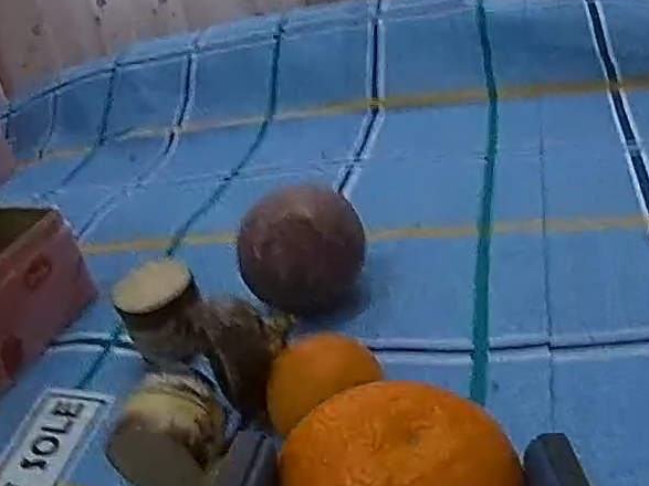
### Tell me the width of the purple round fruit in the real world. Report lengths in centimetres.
4.8 cm

